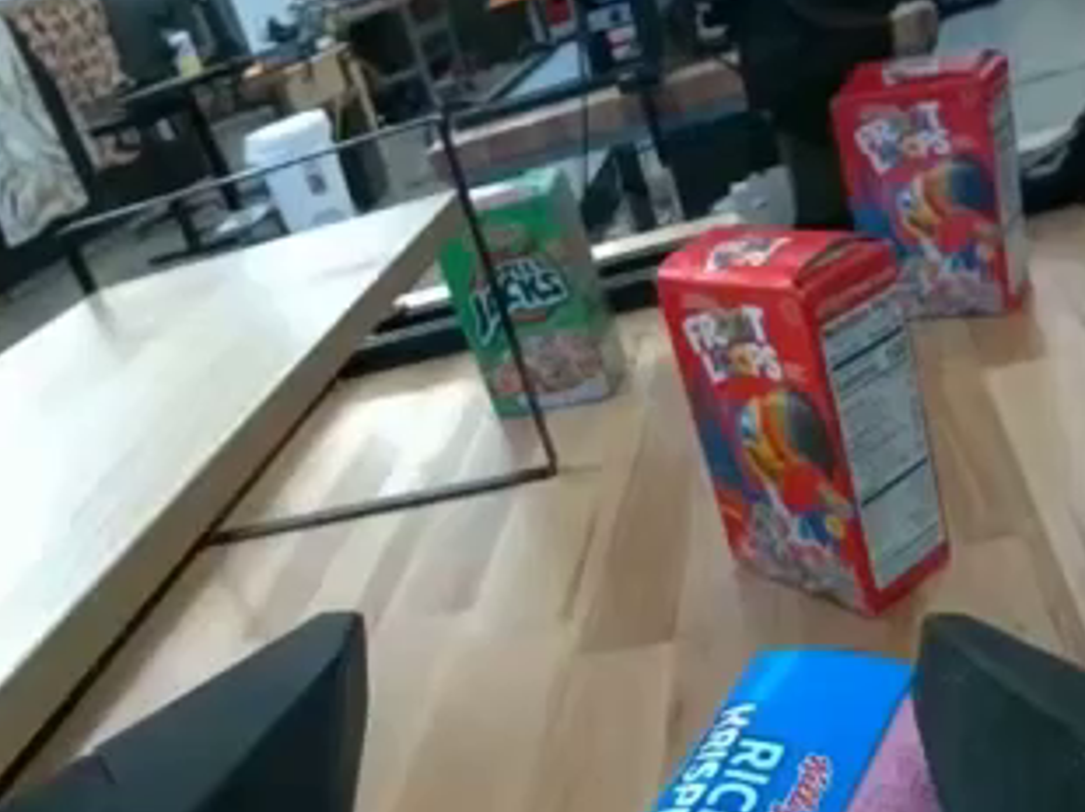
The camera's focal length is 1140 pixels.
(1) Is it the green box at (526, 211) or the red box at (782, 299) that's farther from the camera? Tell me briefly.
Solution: My answer is the green box.
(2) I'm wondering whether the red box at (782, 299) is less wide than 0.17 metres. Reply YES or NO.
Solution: YES
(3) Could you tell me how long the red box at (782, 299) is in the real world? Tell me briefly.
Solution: I make the red box at (782, 299) about 0.129 metres.
